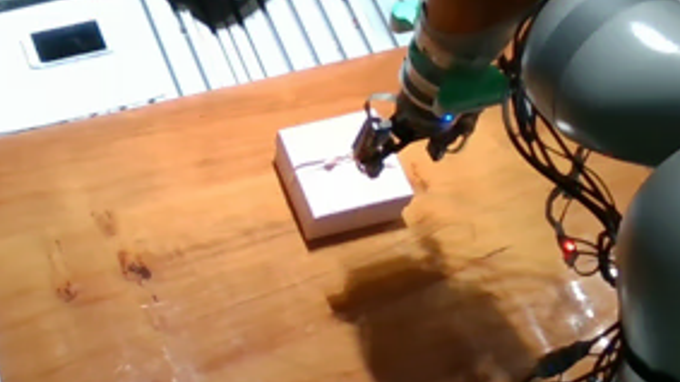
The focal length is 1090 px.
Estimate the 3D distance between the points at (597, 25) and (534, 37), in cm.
5.7
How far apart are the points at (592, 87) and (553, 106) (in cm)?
4.5
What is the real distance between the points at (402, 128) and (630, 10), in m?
0.427
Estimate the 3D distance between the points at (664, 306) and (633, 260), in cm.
3.7
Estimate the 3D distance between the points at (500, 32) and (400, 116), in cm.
20.5
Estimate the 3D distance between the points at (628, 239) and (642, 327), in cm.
7.0
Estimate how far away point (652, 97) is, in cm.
81.4
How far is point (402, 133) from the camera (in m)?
1.251
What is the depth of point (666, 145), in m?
0.832
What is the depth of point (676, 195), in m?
0.714
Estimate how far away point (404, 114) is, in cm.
121.6
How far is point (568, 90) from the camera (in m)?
0.849
